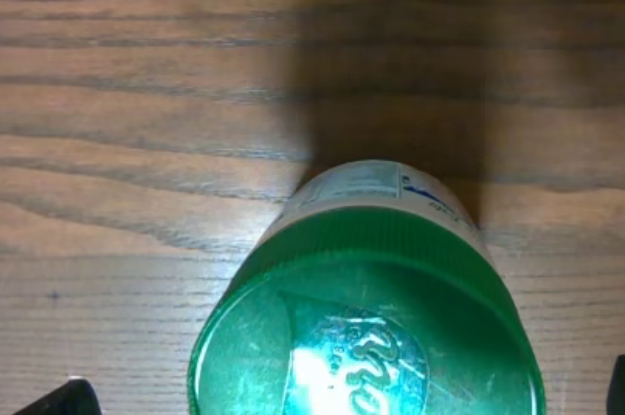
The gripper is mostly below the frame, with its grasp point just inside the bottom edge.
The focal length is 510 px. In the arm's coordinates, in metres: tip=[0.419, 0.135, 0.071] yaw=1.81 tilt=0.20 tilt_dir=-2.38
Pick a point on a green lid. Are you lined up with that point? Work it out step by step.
Green lid: at (368, 404)
Spot straight below the gripper: (340, 411)
Offset right in the image: about 0.006 m
Offset up in the image: about 0.004 m
Image right, in the arm's axes = (cos(yaw), sin(yaw)) = (cos(1.81), sin(1.81)) = (-0.237, 0.972)
Image up, in the arm's axes = (-sin(yaw), cos(yaw)) = (-0.972, -0.237)
Move = offset right * image right + offset up * image up = 0.006 * (-0.237, 0.972) + 0.004 * (-0.972, -0.237) = (-0.005, 0.005) m
Target = tip + move = (0.419, 0.135) + (-0.005, 0.005) = (0.414, 0.140) m
Length of the move = sqrt((-0.005)^2 + 0.005^2) = 0.007 m
Lined up (within 0.02 m)? 0.007 < 0.02, so yes
